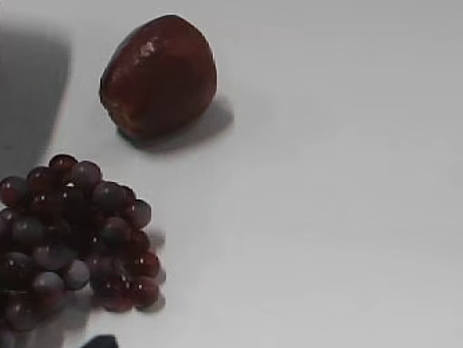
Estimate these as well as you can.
How wide should I open the fingers to get around the dark red fruit at (158,74) in millimetres? No need to be exact. Tell me briefly.
=> 87 mm or so.
Can you tell how far the dark red fruit at (158,74) is from the camera in millimetres? No need to be exact. Tell me briefly.
=> That's 452 mm.
